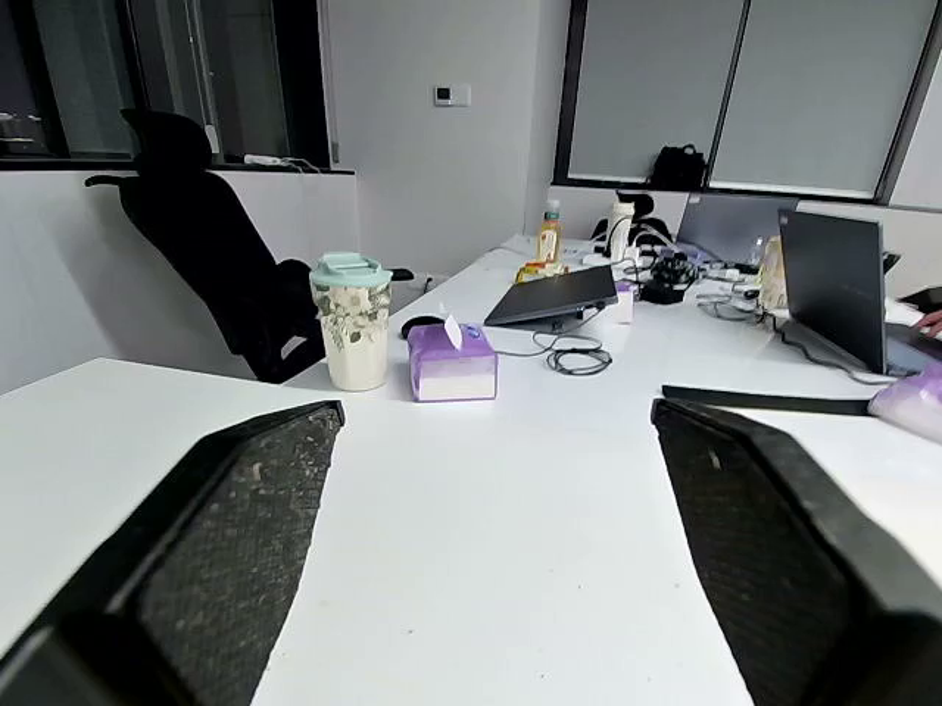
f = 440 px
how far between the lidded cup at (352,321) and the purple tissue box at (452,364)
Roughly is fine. 121mm
